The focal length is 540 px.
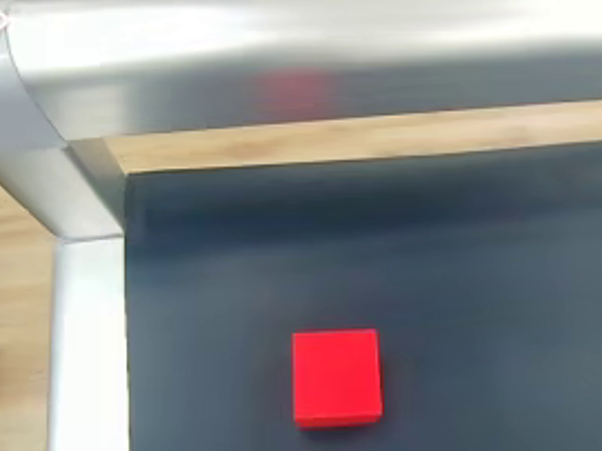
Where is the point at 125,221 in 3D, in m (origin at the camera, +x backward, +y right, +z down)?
(-0.244, -0.072, 0.000)

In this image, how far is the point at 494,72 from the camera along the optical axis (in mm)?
174

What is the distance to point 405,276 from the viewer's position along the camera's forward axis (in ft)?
0.754

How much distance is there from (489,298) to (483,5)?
0.114 metres

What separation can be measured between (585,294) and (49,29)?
21.4cm

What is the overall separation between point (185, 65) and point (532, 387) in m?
0.171

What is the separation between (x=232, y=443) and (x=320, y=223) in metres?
0.099

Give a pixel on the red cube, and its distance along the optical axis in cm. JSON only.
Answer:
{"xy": [336, 378], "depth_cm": 18.3}

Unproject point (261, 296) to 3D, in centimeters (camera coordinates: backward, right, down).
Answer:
(-22.7, -1.6, 3.1)

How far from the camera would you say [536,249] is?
0.234m

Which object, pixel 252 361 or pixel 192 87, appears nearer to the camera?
pixel 192 87

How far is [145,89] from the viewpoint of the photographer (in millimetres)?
170

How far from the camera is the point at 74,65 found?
164 mm

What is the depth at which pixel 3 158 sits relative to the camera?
0.194m

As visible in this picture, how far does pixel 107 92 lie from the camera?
17.0 centimetres

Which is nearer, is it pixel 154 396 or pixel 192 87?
pixel 192 87

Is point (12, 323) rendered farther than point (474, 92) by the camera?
Yes

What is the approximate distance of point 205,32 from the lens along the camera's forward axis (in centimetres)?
16.4
